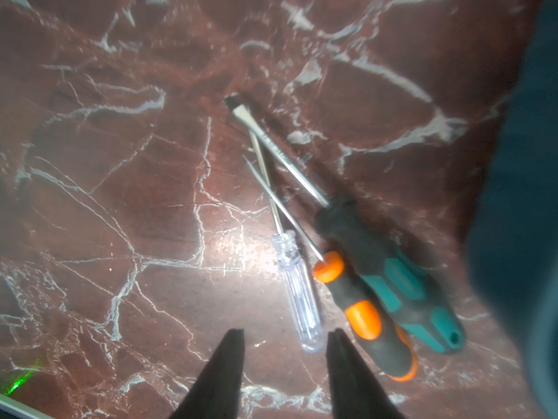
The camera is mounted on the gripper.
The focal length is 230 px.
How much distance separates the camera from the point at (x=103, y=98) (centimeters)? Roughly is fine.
15

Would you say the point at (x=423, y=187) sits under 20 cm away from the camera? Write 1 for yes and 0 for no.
1

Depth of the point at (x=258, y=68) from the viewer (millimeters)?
130

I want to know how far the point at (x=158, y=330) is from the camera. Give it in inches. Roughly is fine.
7

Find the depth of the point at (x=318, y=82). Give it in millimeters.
126

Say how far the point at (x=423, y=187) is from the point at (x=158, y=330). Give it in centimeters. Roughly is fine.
21

